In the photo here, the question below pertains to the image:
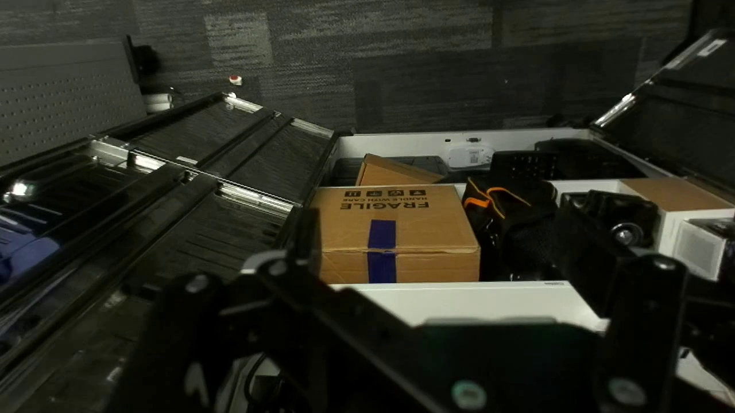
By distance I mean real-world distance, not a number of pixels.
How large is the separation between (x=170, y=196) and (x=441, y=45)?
1219 millimetres

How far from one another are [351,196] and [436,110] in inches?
32.35

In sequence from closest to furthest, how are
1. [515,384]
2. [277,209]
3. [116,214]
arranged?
[515,384] → [116,214] → [277,209]

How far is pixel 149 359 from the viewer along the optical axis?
0.265 ft

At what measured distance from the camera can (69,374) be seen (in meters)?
0.39

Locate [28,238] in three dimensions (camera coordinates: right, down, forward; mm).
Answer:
(-416, 37, 516)

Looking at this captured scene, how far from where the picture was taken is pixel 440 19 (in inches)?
61.41

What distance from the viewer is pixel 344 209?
0.93 m

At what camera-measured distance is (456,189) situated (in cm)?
104.6

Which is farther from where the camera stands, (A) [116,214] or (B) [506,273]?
(B) [506,273]

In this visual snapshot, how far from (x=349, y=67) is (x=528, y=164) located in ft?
2.56

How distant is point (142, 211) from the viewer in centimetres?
65.5

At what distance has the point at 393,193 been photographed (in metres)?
1.01

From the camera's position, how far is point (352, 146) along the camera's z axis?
5.008 ft

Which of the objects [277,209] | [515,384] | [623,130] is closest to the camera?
[515,384]

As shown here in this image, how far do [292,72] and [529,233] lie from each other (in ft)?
3.97

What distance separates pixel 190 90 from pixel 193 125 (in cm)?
78.0

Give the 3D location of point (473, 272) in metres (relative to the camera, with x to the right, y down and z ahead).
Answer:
(0.188, 0.116, 0.759)

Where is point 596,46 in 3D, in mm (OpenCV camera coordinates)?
(843, -599, 1564)

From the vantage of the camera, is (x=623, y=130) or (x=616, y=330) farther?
(x=623, y=130)

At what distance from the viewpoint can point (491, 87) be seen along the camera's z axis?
1630 mm

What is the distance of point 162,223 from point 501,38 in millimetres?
1395

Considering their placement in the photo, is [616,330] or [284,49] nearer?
[616,330]
